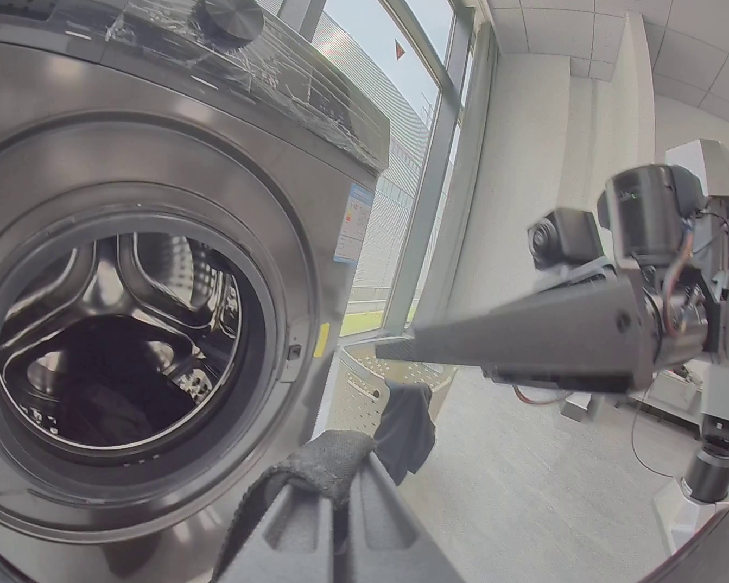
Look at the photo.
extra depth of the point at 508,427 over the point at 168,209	103.5 centimetres
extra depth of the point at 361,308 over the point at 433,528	120.3 centimetres
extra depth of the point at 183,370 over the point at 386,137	10.4 centimetres
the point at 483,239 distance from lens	228.5 centimetres
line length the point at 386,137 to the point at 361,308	144.7 centimetres
